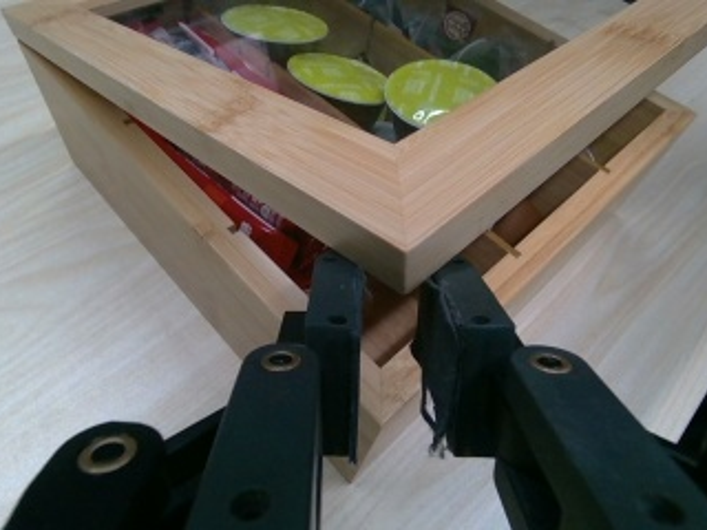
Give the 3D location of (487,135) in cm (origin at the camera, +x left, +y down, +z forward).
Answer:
(-3.1, -3.0, 11.1)

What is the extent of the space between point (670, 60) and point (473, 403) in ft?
0.499

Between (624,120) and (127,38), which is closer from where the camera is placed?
(127,38)

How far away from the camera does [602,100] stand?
126mm

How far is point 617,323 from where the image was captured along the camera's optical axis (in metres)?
0.248

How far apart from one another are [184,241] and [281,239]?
3.8cm

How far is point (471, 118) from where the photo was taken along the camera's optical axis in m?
0.119

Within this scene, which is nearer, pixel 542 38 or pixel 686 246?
pixel 542 38

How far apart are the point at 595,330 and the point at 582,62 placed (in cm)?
14.4

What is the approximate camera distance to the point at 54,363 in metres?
0.202

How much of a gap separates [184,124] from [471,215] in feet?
0.261

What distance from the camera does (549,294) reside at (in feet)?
0.831

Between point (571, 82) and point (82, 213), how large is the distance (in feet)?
0.772

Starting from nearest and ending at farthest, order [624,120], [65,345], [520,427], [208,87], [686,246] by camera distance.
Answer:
[520,427] < [208,87] < [65,345] < [624,120] < [686,246]

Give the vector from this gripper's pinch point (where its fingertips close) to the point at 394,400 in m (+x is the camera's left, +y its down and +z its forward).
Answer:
(-0.001, 0.027, 0.005)

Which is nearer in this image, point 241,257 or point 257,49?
point 241,257

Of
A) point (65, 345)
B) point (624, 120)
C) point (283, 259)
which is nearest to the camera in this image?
point (283, 259)

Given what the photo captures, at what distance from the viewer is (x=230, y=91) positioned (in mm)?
139

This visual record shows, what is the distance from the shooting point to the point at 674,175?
324mm

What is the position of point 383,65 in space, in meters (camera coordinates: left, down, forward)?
(-0.016, -0.107, 0.255)

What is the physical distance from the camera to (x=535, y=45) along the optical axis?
0.258 m

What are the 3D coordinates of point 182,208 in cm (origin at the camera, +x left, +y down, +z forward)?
(5.9, -1.9, 16.3)

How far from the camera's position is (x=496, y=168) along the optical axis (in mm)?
99

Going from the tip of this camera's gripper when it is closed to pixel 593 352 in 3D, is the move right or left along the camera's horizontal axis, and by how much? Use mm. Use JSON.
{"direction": "right", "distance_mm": 109}

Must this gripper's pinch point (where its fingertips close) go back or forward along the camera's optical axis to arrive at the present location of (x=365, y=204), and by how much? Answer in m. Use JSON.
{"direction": "back", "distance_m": 0.020}

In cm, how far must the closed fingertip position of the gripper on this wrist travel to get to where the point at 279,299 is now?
4.3

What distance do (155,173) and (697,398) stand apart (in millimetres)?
260
